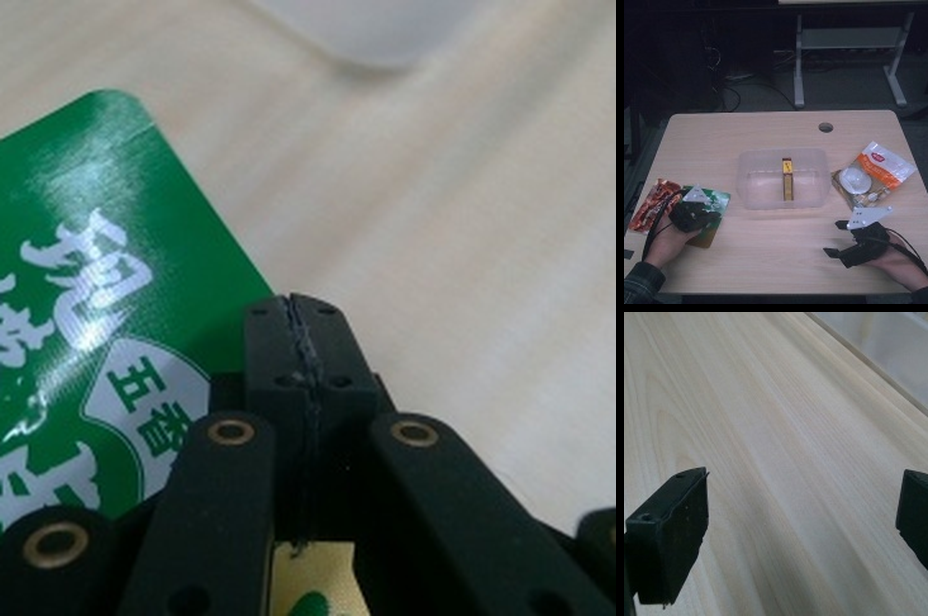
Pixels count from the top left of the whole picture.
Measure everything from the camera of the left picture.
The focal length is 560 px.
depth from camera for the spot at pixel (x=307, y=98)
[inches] 5.6 inches
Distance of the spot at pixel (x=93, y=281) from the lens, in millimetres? 96 millimetres
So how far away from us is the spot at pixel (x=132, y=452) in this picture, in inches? 3.4 inches
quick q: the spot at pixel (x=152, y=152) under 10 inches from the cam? yep
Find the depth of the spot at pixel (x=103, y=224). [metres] 0.117 metres
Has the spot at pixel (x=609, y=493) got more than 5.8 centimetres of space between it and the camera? yep
